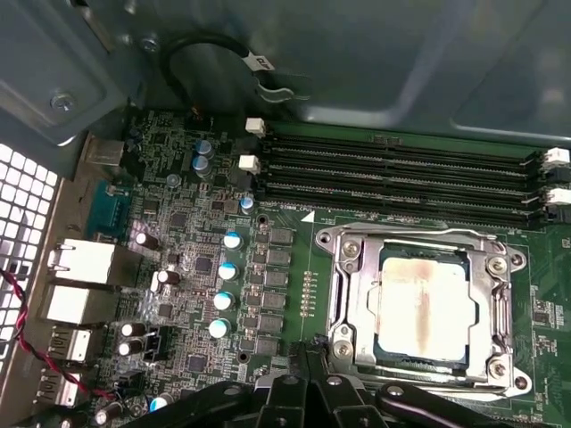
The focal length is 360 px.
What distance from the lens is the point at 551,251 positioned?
17.4 centimetres

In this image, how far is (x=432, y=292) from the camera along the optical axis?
0.162 metres

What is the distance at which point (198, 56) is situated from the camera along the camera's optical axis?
0.501 feet

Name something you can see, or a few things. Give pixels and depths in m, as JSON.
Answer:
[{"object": "motherboard", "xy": [206, 231], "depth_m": 0.181}, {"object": "cpu", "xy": [422, 308], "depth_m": 0.161}]

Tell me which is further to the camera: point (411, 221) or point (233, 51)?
point (411, 221)

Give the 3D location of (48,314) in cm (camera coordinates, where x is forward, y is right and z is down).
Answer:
(14.4, -9.7, 3.9)

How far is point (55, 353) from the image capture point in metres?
0.152

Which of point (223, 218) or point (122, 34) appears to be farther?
point (223, 218)

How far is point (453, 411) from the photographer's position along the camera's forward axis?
9.0 centimetres

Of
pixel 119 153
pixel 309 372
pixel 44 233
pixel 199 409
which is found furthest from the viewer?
pixel 119 153

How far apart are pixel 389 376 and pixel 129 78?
0.171m

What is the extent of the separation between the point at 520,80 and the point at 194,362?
0.188m

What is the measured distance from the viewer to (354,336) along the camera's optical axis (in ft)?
0.530

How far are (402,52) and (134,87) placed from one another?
0.112 metres

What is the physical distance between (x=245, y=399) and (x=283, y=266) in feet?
0.263

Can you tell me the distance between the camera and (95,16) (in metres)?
0.116

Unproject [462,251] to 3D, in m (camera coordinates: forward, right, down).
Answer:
(0.170, 0.086, 0.016)

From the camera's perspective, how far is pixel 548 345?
0.163 m
